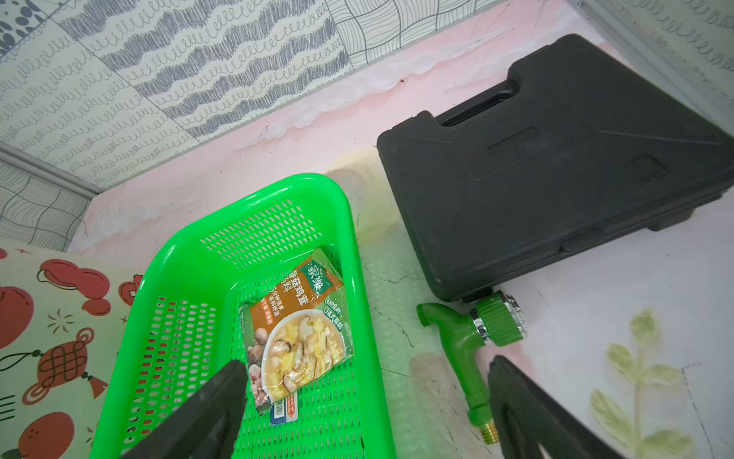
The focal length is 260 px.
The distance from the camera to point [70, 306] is 26.6 centimeters.
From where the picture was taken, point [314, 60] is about 50.2 centimeters away.
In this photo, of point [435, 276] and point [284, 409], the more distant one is point [284, 409].
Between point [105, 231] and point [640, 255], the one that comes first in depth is point [640, 255].
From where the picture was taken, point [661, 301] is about 20.2 centimeters away.
